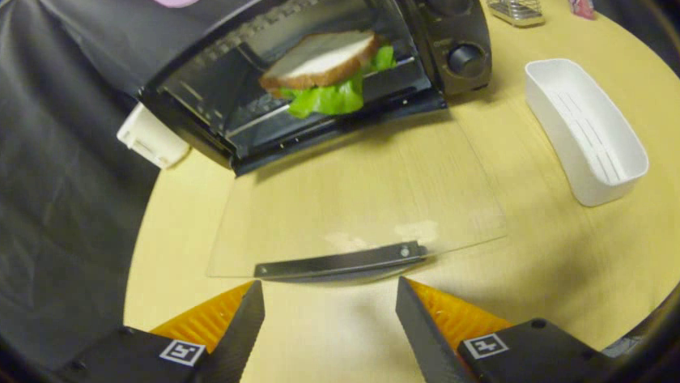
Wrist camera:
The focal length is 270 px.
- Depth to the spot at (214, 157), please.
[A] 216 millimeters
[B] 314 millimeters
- B
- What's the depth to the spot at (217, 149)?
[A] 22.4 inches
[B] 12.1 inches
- B
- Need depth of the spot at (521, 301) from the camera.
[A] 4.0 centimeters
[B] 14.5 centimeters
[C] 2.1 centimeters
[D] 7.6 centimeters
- B
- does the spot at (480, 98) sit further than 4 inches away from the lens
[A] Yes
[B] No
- A
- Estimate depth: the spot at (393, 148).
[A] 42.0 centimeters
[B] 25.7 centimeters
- B
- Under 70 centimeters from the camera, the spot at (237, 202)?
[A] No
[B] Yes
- B
